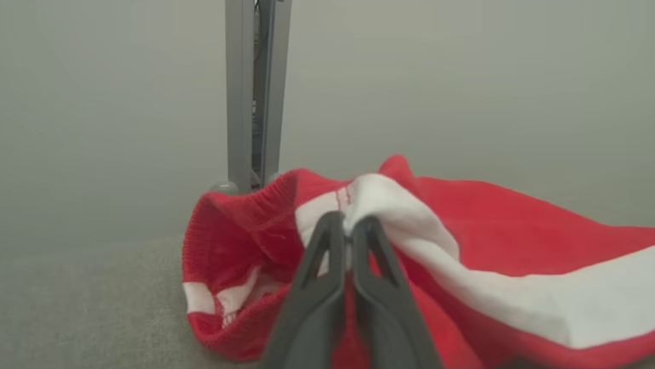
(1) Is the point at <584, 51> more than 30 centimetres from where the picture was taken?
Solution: Yep
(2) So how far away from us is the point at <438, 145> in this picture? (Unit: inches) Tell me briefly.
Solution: The camera is separated from the point at <438, 145> by 26.1 inches.
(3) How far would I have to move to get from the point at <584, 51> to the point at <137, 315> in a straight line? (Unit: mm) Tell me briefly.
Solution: The distance separating the point at <584, 51> and the point at <137, 315> is roughly 720 millimetres.
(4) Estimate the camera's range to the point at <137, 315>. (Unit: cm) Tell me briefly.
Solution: Measured from the camera, the point at <137, 315> is 22.2 centimetres away.
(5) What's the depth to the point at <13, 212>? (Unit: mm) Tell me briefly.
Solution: The point at <13, 212> appears at a camera distance of 507 millimetres.
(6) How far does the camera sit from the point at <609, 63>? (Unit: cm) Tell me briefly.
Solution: Seen from the camera, the point at <609, 63> lies at a depth of 67.0 centimetres.
